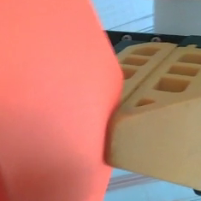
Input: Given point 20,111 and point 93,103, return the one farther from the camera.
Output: point 93,103
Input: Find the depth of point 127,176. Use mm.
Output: 773
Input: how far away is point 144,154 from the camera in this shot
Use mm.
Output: 105
